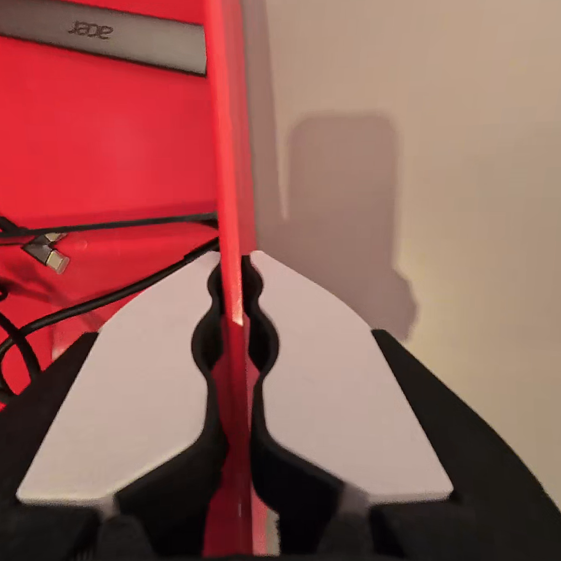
[request] Which is farther away in this picture, point column 417, row 380 or the hub near column 95, row 31?
[reply] hub near column 95, row 31
[request] What is the depth value of point column 147, row 338 in millimeters?
[reply] 92
[request] How much is the distance from point column 504, row 497 to the hub near column 95, row 31 in millimeters?
[reply] 234
[request] what's the real distance point column 152, row 527 to point column 147, row 338
Use millimeters.
[reply] 36
[request] Work out how far point column 152, row 527 is from the camera's viewpoint. Use millimeters.
[reply] 68
